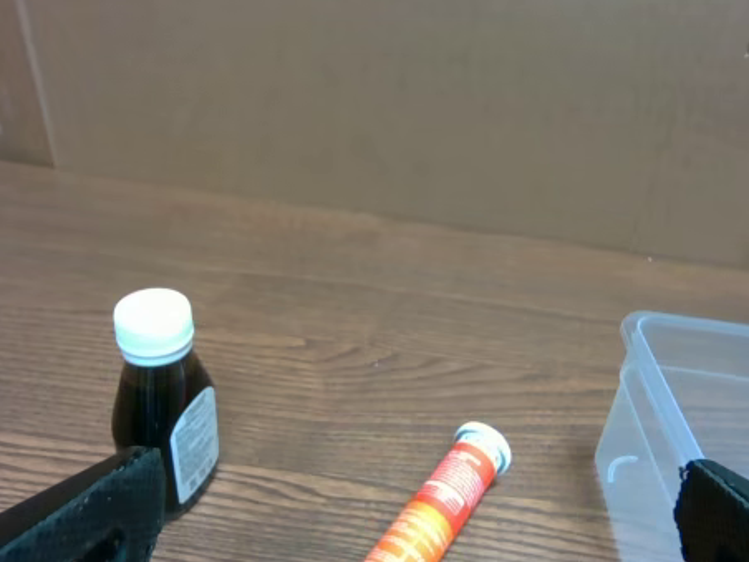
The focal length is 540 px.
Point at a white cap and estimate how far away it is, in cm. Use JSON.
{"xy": [154, 312], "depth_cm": 21.7}
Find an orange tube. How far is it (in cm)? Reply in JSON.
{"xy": [405, 557], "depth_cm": 22.8}
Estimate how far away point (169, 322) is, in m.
0.219
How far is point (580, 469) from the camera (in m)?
0.324
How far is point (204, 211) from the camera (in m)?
0.566
